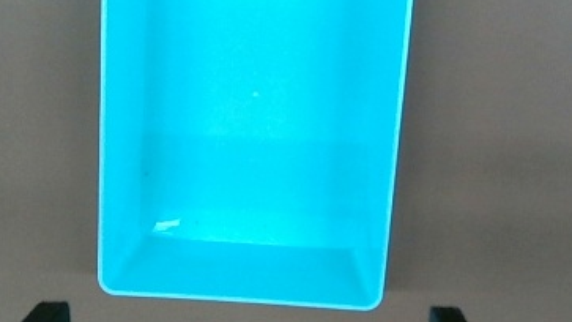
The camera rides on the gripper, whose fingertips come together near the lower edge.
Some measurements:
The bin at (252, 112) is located 421 mm from the end effector's fingertips.
